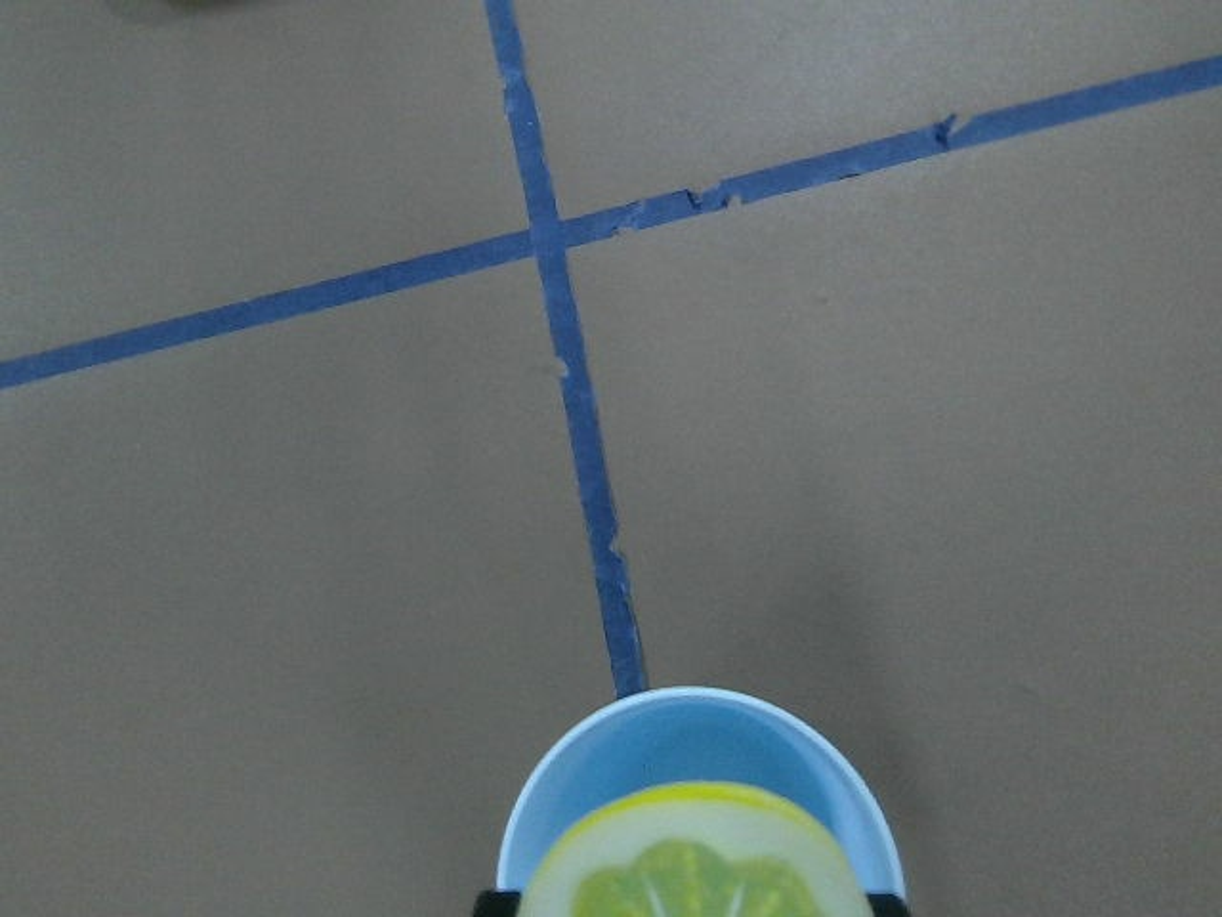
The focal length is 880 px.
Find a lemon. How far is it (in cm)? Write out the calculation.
Location: (676, 849)
Opposite edges: (552, 849), (839, 849)
Span in pixels = 839 − 552 = 287 px
Physical span ≈ 4.6 cm
Distance from the camera = focal length × physical span / span in pixels = 880 × 4.6 / 287 = 14.1 cm
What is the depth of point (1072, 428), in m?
0.25
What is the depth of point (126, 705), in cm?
28.0
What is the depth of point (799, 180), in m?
0.28
